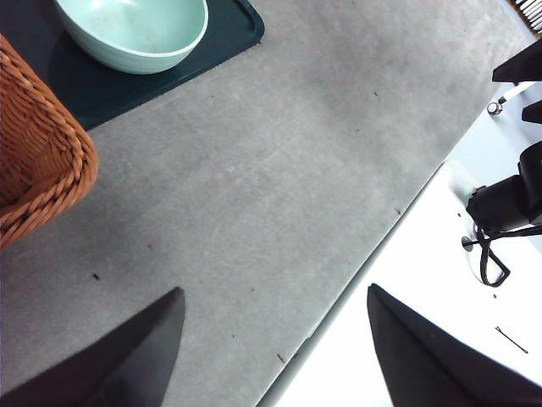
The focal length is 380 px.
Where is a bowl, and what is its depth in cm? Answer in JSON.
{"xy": [136, 35], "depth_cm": 35.9}
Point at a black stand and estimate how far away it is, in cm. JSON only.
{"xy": [500, 204], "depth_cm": 46.3}
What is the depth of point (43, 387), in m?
0.07
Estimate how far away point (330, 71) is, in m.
0.47
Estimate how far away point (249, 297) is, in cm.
32.5
